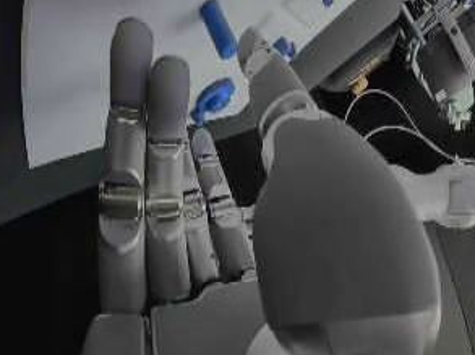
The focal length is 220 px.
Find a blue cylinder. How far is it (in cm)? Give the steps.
Location: (226, 42)
Opposite edges: (206, 0), (231, 56)
Apparent span = sqrt((231 - 206)^2 + (56 - 0)^2) = 61 px
Real span ≈ 4.3 cm
Distance from the camera = focal length * real span / apparent span = 220 * 4.3 / 61 = 15.5 cm
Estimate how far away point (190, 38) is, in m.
0.19
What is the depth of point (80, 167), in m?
0.25
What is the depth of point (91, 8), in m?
0.10
